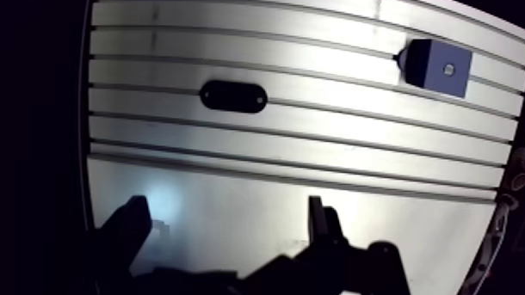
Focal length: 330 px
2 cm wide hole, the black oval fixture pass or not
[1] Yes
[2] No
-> 2
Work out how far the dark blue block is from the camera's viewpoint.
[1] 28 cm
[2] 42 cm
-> 2
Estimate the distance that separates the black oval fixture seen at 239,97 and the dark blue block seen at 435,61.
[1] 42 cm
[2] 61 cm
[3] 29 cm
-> 3
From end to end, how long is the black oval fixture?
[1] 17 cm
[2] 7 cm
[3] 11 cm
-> 3
